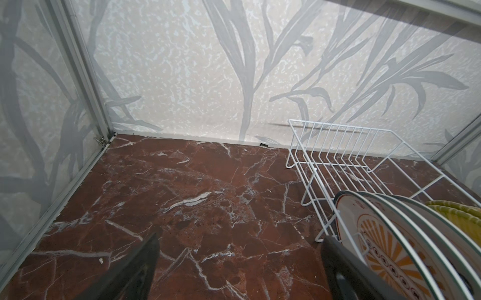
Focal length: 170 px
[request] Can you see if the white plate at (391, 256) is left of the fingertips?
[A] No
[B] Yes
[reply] A
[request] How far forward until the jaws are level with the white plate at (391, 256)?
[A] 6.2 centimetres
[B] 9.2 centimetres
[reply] A
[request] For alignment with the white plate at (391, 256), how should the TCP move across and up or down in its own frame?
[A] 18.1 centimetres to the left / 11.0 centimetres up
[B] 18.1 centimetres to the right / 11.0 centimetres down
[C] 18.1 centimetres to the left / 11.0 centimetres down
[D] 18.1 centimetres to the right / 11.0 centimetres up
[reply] B
